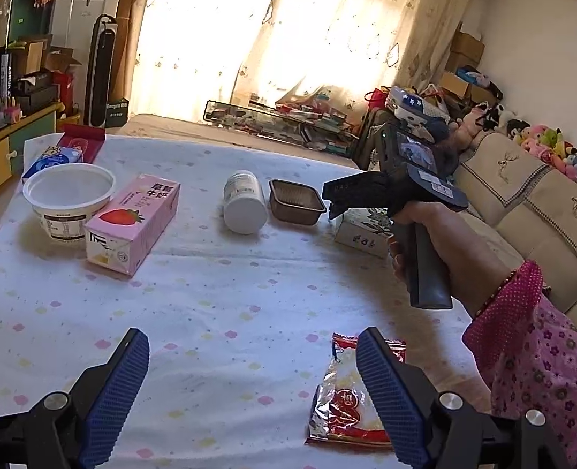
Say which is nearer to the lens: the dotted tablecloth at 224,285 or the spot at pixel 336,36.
That would be the dotted tablecloth at 224,285.
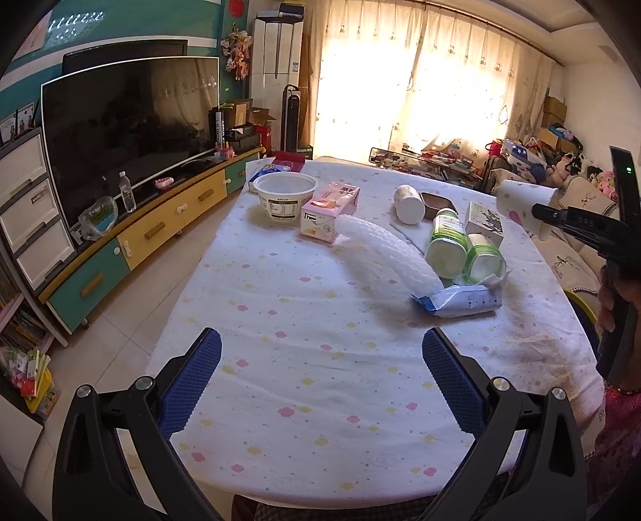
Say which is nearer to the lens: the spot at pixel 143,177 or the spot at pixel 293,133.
That would be the spot at pixel 143,177.
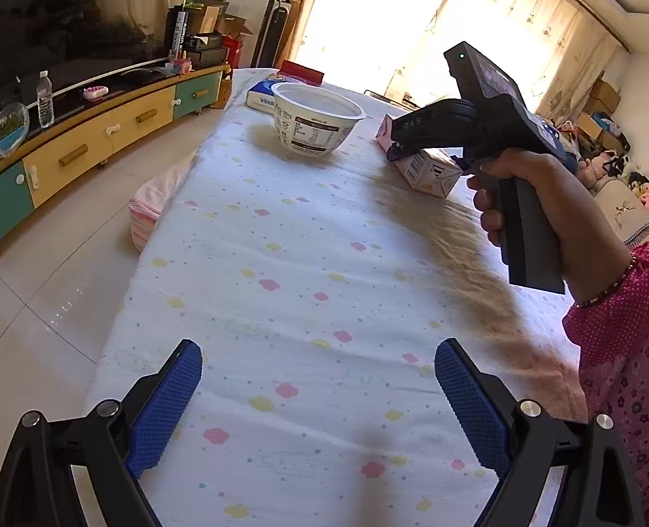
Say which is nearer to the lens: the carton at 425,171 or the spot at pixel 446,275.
That would be the spot at pixel 446,275.
